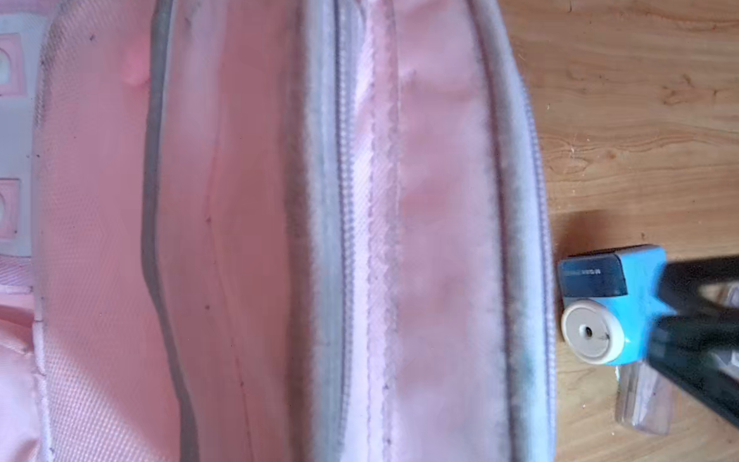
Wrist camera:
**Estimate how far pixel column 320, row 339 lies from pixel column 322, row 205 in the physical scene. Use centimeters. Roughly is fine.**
approx. 2 centimeters

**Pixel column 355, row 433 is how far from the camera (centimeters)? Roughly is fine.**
approx. 10 centimeters

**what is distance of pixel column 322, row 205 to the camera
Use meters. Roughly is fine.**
approx. 0.08 meters

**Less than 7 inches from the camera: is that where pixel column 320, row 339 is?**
yes

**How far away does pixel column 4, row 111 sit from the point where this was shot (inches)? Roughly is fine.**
approx. 7 inches

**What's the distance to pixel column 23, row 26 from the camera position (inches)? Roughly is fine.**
approx. 8 inches

